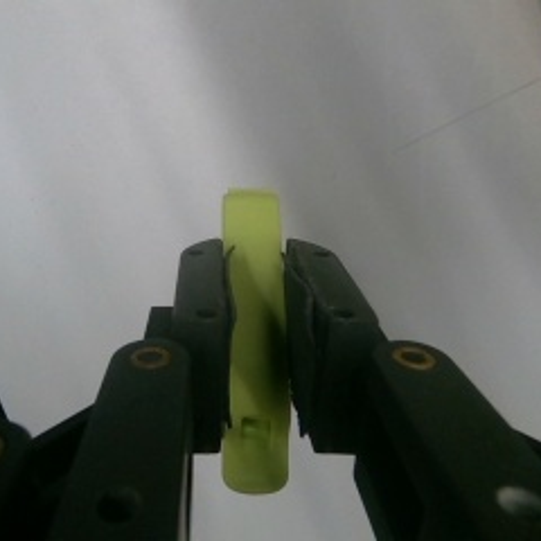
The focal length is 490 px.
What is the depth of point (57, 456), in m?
0.07
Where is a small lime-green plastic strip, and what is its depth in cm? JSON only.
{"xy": [258, 433], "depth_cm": 9.2}
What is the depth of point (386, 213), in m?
0.23
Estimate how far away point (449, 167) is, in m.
0.23
